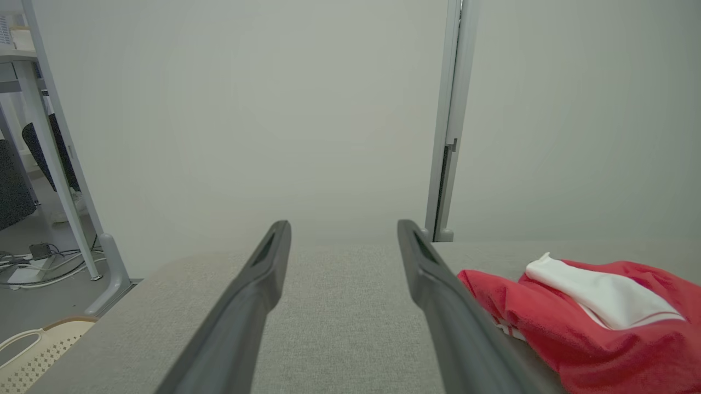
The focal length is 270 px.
Can you tell if pixel column 160, row 366 is more than 52 cm away from the camera?
[a] Yes
[b] No
[b] No
From this vantage point, how far off is pixel column 148, row 317?
[a] 30.8 cm
[b] 61.9 cm
[a] 30.8 cm
How far is pixel column 148, row 317 located from pixel column 642, row 97?
[a] 56.3 cm
[b] 111.4 cm
[b] 111.4 cm
How far does pixel column 642, row 97 lie from the point of view of this shot?
[a] 63.2 cm
[b] 40.8 cm
[c] 98.1 cm
[d] 152.1 cm
[a] 63.2 cm
distance from camera to pixel column 115, row 208?
[a] 146.1 cm
[b] 73.7 cm
[b] 73.7 cm
What is the distance between the camera and pixel column 618, row 44?
[a] 152.6 cm
[b] 245.5 cm
[c] 94.8 cm
[d] 58.9 cm
[d] 58.9 cm
Which object has the greater depth, pixel column 253, row 267 or pixel column 206, row 216?
[a] pixel column 206, row 216
[b] pixel column 253, row 267
[a] pixel column 206, row 216
